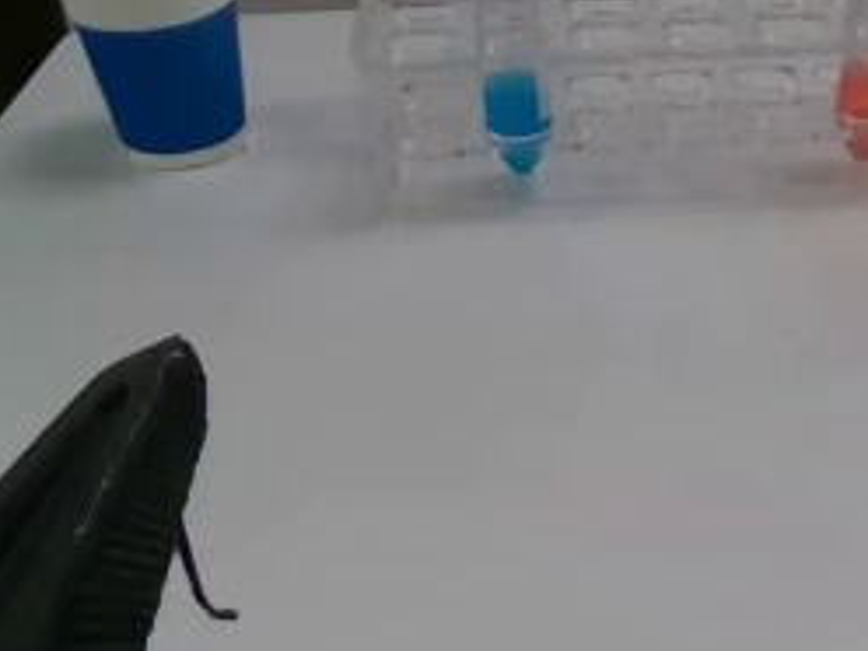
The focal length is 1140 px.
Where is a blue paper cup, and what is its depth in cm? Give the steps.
Position in the image: (180, 113)
Opposite edges: (84, 49), (237, 38)
Span in the image = √((237 − 84)² + (49 − 38)²) = 153 px
Real span ≈ 6.5 cm
Distance = focal length × real span ÷ span in the image = 1140 × 6.5 ÷ 153 = 48.4 cm
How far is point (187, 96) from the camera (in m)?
0.49
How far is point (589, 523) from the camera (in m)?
0.34
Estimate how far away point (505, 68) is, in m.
0.45
